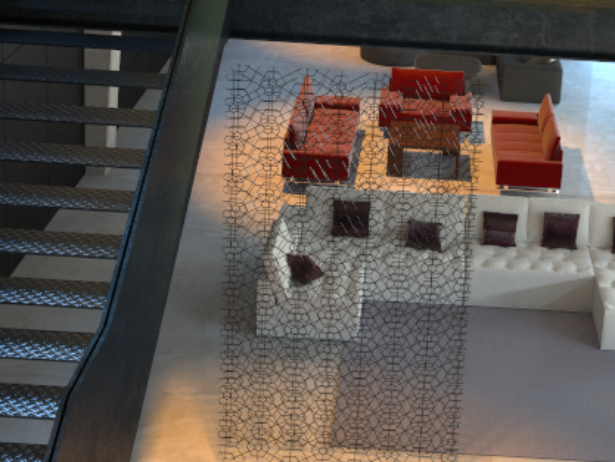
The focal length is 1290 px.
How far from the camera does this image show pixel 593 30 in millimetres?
9107

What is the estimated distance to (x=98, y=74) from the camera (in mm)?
8843

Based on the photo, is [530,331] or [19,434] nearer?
[19,434]

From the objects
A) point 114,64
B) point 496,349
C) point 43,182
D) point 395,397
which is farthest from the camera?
point 114,64

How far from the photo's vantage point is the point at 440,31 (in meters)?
9.22

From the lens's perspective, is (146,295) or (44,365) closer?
(146,295)

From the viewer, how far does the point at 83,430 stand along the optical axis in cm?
604

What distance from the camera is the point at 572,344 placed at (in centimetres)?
1253

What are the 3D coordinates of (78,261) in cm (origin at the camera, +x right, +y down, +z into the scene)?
(-235, 29, 1400)

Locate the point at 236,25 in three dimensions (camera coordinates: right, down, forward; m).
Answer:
(-0.51, -1.48, 9.36)

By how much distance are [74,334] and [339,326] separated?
202 inches

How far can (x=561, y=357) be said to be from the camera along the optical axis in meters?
12.3

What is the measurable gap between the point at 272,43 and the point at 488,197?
29.6ft

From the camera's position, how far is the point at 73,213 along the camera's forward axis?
596 inches

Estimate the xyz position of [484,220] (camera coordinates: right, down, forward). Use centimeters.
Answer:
(185, -10, 1357)

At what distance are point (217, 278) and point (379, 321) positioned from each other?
186 cm

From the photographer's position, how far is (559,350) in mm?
12430

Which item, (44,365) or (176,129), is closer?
(176,129)

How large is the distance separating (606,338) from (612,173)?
483cm

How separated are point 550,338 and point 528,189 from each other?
3.54 m

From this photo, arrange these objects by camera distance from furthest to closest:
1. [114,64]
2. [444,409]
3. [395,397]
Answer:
[114,64] → [444,409] → [395,397]

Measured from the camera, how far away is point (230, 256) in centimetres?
1420

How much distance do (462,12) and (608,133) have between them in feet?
31.3
